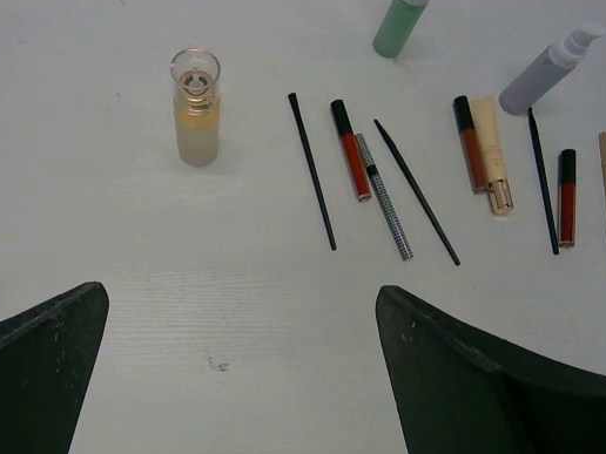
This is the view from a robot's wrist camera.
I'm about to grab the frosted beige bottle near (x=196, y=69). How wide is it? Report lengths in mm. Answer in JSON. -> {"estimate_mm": 33}
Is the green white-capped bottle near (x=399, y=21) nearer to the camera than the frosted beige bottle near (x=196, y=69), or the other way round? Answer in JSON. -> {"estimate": "frosted beige bottle"}
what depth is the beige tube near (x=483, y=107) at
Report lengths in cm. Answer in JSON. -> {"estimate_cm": 45.9}
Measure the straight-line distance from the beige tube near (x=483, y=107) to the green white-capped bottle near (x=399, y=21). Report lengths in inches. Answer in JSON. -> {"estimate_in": 4.8}
